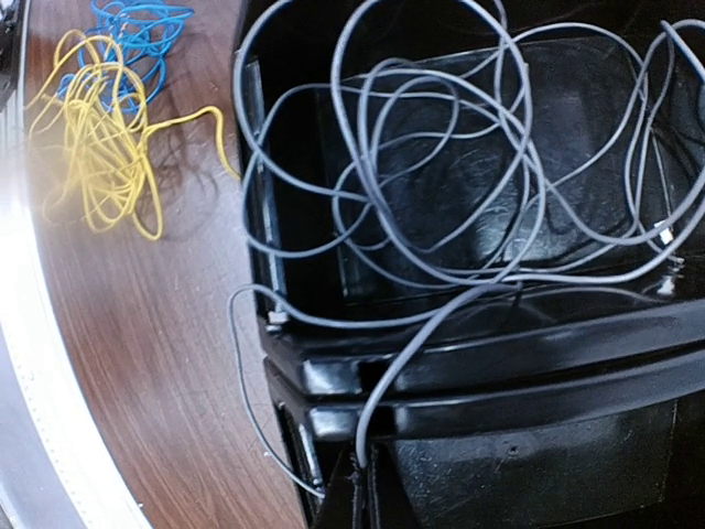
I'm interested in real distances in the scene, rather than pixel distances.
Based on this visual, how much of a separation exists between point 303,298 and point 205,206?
0.288 ft

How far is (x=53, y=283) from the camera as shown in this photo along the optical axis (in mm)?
225

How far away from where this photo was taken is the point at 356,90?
0.145 metres

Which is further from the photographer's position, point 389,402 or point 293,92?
point 293,92

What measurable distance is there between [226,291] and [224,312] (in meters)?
0.011

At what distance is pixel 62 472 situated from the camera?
0.792ft

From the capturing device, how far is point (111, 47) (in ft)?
0.647

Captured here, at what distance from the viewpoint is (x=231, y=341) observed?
175mm

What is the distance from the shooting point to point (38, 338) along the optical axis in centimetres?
23.7

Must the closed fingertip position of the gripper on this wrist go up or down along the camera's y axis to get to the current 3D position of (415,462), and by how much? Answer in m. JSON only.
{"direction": "down", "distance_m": 0.035}

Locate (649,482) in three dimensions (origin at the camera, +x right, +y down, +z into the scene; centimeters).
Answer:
(13.7, 10.3, 11.7)

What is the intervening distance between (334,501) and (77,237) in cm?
25.1

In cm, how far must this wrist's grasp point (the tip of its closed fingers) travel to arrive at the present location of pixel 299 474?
4.9

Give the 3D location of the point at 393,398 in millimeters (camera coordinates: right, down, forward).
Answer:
(7, 27, 72)

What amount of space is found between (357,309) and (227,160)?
9.7cm

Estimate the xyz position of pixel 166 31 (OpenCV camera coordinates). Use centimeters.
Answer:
(-12.1, -14.6, 18.4)

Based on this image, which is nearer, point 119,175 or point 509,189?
point 509,189

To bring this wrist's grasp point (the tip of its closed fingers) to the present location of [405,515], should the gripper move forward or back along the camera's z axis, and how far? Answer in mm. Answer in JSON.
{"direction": "back", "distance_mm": 32}

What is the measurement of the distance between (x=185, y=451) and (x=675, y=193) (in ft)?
0.937

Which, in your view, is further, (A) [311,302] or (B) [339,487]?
(A) [311,302]

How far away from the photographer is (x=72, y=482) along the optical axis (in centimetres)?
23.8

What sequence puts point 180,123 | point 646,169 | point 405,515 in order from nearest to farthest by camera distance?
point 405,515 < point 646,169 < point 180,123

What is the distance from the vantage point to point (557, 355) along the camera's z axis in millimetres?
63

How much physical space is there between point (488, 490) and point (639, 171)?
0.152m

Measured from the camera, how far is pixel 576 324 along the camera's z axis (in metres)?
0.062

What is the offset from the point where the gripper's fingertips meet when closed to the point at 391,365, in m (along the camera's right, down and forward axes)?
(0.005, -0.034, -0.020)

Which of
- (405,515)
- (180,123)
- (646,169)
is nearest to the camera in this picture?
(405,515)
